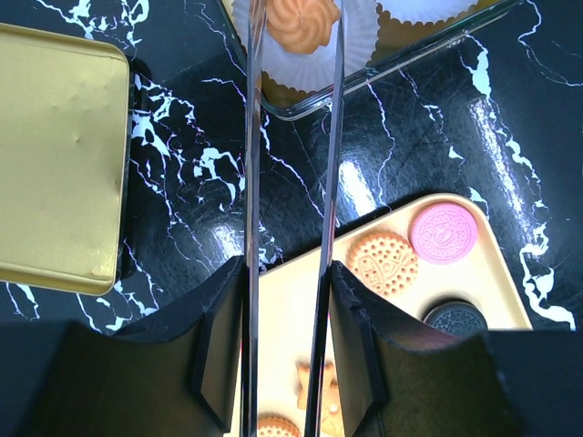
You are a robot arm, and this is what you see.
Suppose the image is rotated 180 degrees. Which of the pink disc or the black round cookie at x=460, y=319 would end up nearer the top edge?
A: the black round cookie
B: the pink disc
A
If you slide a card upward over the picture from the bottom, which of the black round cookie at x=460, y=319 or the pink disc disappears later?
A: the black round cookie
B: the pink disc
B
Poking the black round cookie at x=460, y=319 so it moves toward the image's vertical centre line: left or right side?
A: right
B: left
A
